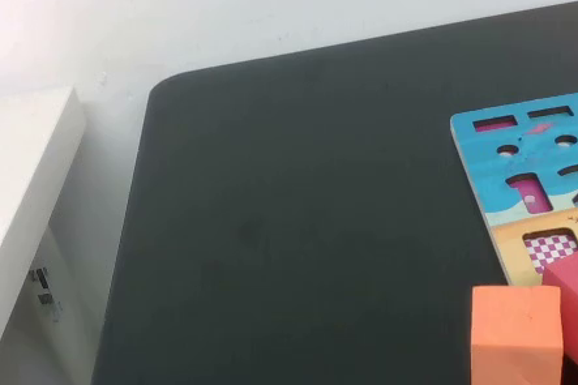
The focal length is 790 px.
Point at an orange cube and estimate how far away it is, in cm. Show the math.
Position in the image: (516, 320)
Edge pixels: (471, 345), (562, 345)
Size in the image = 562 − 471 = 91 px
Physical size ≈ 3.3 cm
Distance from the camera = focal length × physical size ÷ size in the image = 790 × 3.3 ÷ 91 = 28.6 cm
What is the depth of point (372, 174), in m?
0.47
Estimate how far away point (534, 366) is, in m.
0.31
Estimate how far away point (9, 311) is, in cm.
45.5
